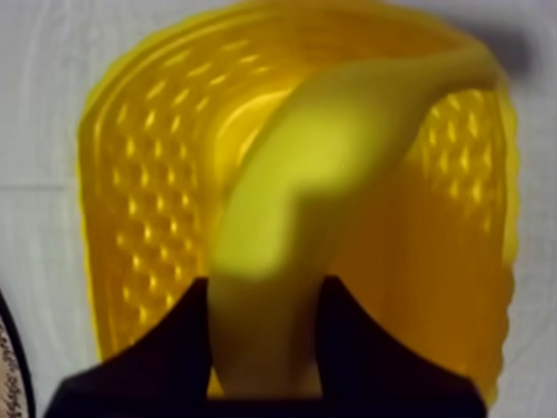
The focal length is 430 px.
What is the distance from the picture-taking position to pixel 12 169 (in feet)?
0.983

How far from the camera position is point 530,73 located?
0.751 ft

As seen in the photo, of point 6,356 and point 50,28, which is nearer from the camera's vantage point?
point 50,28

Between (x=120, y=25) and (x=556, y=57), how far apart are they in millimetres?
296

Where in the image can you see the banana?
(341, 146)

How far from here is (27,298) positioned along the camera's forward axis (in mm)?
311

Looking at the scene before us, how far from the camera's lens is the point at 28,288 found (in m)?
0.310

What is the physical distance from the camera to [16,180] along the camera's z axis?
300mm

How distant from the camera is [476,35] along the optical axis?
9.14 inches

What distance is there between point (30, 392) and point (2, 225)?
0.152 meters

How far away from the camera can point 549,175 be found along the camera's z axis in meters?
0.233

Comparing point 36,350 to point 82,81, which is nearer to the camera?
point 82,81

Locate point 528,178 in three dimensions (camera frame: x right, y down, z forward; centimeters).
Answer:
(15.6, -1.9, 23.7)

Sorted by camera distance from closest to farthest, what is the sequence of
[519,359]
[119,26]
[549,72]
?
[549,72], [519,359], [119,26]

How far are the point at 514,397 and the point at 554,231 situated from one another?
0.120 metres

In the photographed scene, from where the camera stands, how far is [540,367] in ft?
0.807

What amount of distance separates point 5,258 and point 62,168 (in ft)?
0.340

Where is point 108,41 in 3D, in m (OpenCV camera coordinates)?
(-0.121, -0.119, 0.273)
